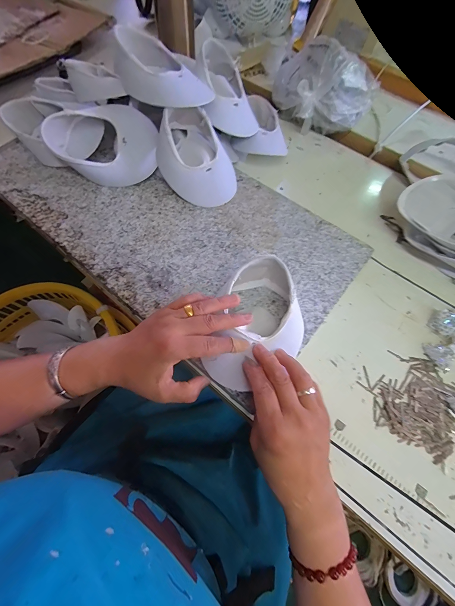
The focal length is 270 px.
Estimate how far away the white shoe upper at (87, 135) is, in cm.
42.0
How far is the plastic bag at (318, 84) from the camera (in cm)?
50.5
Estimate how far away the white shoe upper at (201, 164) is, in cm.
41.9
